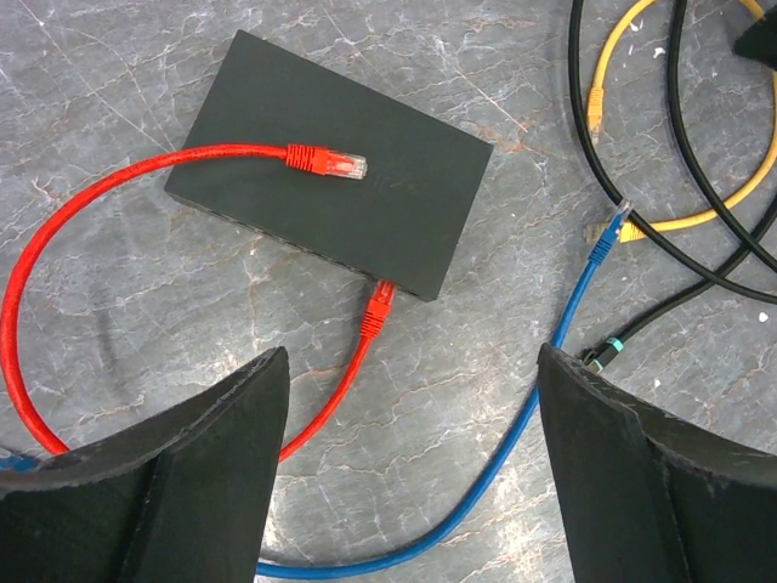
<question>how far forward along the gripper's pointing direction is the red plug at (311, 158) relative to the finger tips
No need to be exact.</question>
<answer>0.15 m ahead.</answer>
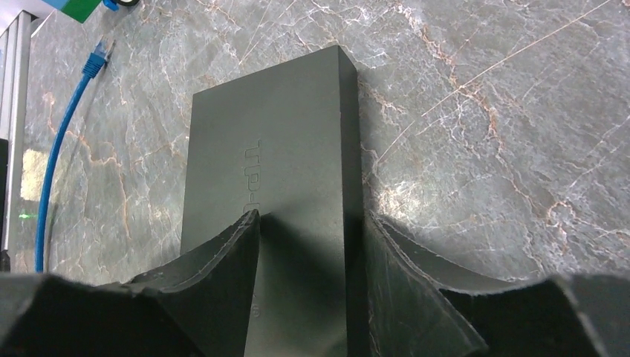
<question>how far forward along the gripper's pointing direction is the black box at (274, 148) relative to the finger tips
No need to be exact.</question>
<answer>0.03 m ahead.</answer>
